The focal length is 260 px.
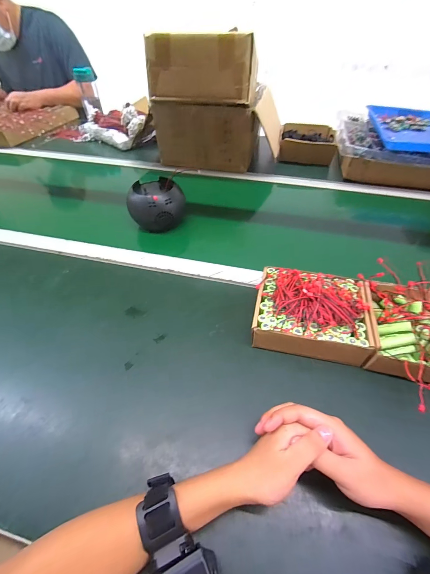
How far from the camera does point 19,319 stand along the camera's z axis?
44.5 cm

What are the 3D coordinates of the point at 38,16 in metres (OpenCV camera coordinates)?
(-0.737, -1.136, 1.133)

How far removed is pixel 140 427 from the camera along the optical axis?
0.327m

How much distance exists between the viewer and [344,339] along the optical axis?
34.3 cm

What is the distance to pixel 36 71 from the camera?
122.8 cm

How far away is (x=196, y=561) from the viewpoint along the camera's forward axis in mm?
211

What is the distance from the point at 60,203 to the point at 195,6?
1.255 m

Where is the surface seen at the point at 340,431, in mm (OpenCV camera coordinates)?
(125, 143, 244)

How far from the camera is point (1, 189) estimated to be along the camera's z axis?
51.38 inches

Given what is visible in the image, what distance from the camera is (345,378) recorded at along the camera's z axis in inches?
14.31

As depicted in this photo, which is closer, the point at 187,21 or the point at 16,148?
the point at 16,148

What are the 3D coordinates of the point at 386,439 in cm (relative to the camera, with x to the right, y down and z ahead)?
(23.2, 20.6, 32.9)

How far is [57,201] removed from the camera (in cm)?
153.3

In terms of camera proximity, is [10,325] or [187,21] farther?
[187,21]

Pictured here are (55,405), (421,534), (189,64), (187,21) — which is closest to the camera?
(421,534)

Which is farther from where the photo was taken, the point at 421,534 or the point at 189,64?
the point at 189,64

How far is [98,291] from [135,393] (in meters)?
0.219

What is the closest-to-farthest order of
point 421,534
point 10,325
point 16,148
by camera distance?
point 421,534 → point 10,325 → point 16,148

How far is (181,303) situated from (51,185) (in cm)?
145.4

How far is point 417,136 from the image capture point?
756mm

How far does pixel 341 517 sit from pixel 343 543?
20 millimetres

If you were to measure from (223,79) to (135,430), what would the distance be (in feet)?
2.638

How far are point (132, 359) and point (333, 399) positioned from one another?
0.303 meters
